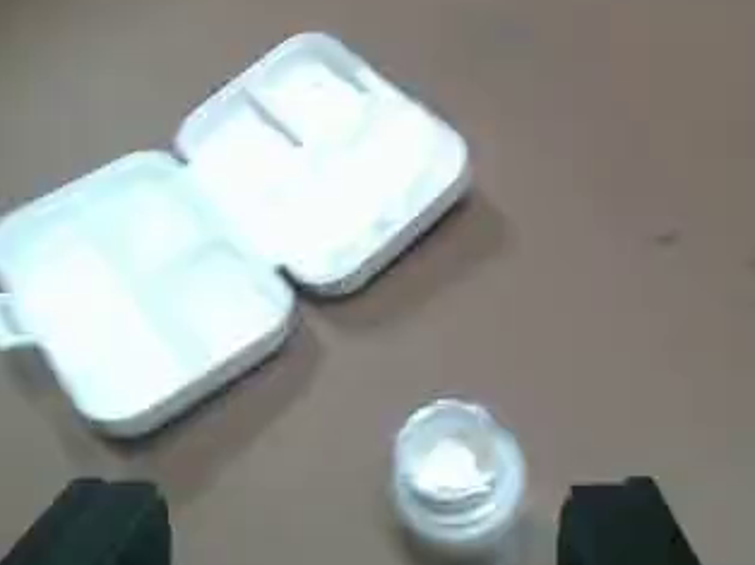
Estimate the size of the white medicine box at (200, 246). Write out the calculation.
Actual size ≈ 15.4 cm
Opposite edges: (39, 347), (422, 108)
Apparent size = √((422 − 39)² + (347 − 108)²) = 451 px
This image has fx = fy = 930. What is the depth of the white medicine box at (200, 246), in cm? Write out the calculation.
Distance = focal length × actual size ÷ apparent size = 930 × 15.4 ÷ 451 = 31.8 cm
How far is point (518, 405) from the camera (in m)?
0.290
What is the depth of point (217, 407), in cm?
30.6
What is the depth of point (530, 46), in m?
0.390
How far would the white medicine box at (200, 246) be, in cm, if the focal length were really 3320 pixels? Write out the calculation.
Distance = focal length × actual size ÷ apparent size = 3320 × 15.4 ÷ 451 = 113.4 cm
